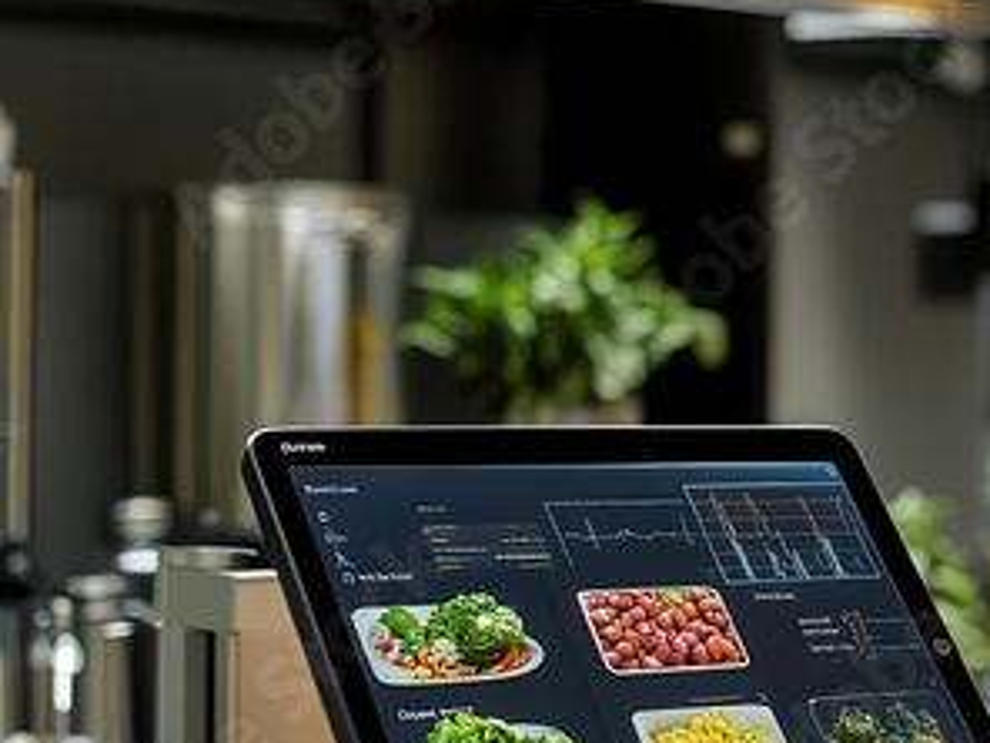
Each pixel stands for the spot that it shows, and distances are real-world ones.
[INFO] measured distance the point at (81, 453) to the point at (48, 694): 0.4 m
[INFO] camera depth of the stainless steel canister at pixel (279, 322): 2.3 m
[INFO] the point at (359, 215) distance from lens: 2.3 m
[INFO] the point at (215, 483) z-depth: 2.3 m
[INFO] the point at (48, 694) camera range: 2.0 m
